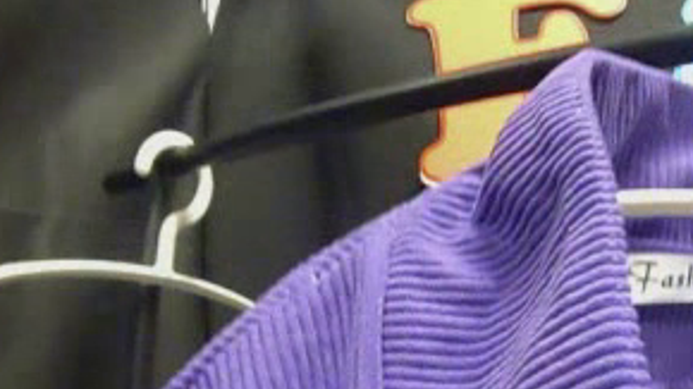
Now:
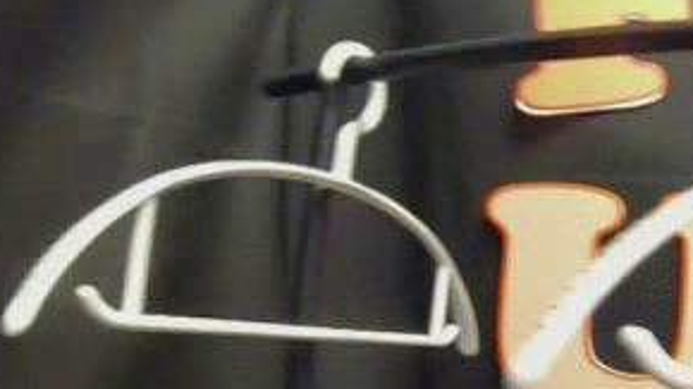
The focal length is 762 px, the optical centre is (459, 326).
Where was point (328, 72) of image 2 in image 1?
[143, 165]
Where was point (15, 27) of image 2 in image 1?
out of view
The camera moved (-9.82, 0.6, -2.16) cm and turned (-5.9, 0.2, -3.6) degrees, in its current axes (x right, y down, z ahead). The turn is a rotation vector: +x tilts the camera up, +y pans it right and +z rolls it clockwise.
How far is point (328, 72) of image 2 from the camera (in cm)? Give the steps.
In image 1: (143, 165)
Lens distortion: too large to triangulate
Estimated depth ≈ 40.9 cm
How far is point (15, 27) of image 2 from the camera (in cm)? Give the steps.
In image 1: out of view, so can't triangulate
Estimated depth ≈ 48.6 cm
